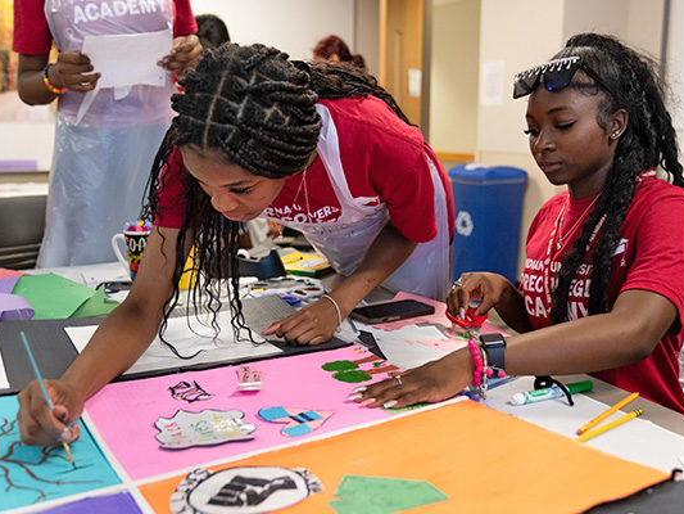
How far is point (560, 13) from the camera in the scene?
333 centimetres

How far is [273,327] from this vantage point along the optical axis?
102 centimetres

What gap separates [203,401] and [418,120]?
404cm

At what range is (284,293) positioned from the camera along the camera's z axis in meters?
1.30

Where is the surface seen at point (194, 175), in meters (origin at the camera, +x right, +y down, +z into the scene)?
(-0.20, -0.11, 0.85)

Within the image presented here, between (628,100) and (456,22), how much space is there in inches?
194

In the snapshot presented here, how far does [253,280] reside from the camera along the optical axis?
1.39m

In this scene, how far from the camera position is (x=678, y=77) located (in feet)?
9.72

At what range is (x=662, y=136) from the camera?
41.8 inches

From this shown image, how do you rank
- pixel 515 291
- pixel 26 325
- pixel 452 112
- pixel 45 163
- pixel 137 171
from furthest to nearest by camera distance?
1. pixel 452 112
2. pixel 45 163
3. pixel 137 171
4. pixel 515 291
5. pixel 26 325

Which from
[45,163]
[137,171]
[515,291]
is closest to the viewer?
[515,291]

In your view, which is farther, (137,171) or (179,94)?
(137,171)

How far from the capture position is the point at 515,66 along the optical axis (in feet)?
12.0

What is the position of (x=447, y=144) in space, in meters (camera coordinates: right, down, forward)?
(0.99, -1.05, 6.06)

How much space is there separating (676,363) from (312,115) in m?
0.69

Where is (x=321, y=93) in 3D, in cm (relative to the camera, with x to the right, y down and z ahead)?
(-3, -28, 109)

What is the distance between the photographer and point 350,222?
4.25 feet

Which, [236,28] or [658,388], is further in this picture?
[236,28]

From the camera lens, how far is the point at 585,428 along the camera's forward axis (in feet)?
2.32

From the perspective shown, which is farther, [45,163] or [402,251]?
[45,163]

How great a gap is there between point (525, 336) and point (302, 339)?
0.33m

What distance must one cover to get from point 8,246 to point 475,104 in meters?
4.51

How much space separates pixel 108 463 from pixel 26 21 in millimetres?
1397
